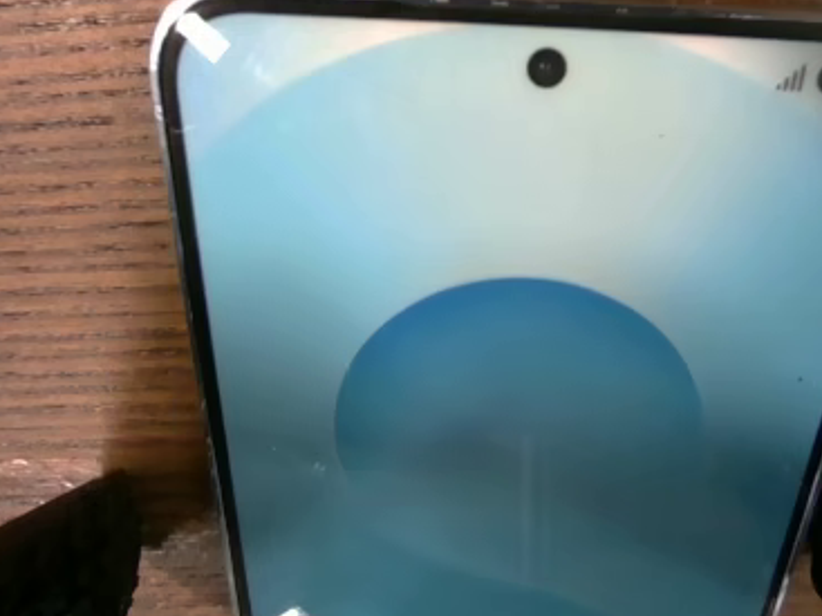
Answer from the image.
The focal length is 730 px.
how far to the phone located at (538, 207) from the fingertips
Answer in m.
Around 0.045 meters

